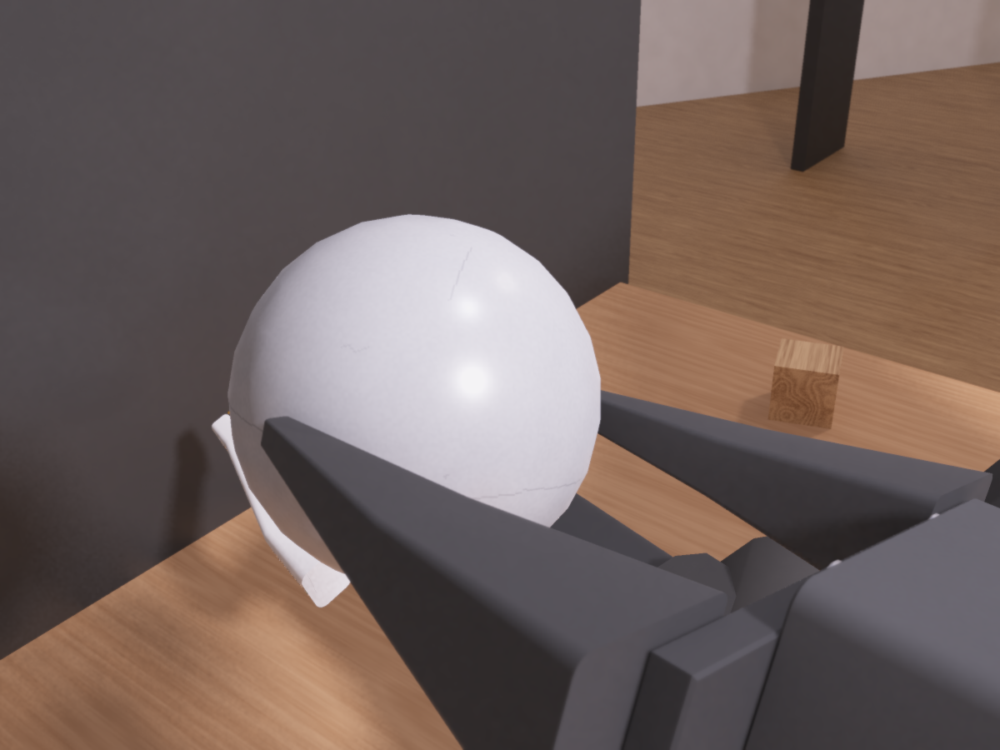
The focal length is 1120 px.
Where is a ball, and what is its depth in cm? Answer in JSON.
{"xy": [422, 367], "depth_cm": 17.1}
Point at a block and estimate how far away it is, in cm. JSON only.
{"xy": [805, 383], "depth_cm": 66.8}
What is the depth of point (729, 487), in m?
0.201
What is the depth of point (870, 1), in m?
3.937
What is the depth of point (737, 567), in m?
0.366
